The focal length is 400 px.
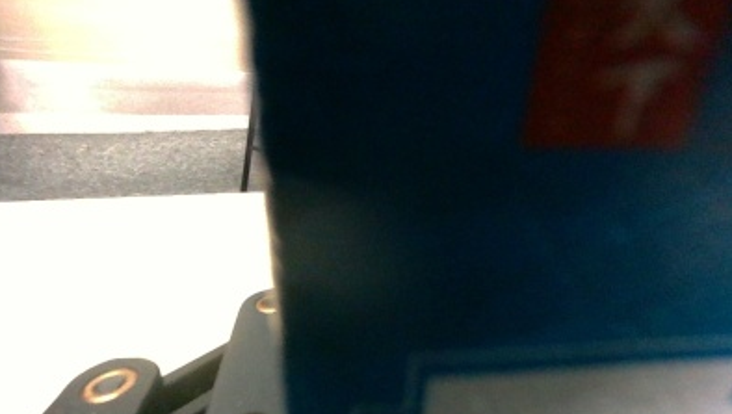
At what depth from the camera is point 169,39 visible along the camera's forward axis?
139.0 cm

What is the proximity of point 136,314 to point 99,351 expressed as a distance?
0.04m

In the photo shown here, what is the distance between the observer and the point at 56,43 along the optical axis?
130.3 cm

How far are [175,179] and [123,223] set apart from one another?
1.05m

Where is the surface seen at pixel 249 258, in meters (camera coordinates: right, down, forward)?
(-0.116, 0.052, 0.404)

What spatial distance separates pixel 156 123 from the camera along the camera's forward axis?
1561 millimetres

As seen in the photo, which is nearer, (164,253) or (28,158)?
(164,253)

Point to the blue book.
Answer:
(535, 268)

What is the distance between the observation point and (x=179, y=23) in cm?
135.8

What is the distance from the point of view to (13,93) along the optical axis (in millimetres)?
1488

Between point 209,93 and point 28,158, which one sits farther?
point 209,93

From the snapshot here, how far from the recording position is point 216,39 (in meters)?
1.44

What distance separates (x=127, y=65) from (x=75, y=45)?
0.15 metres

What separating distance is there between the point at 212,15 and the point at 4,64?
2.608 ft

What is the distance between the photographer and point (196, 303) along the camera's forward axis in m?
0.36

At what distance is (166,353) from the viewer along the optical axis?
323 millimetres

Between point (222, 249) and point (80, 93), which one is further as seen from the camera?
point (80, 93)

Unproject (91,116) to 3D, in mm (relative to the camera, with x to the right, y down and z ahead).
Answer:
(-1024, -340, 1520)
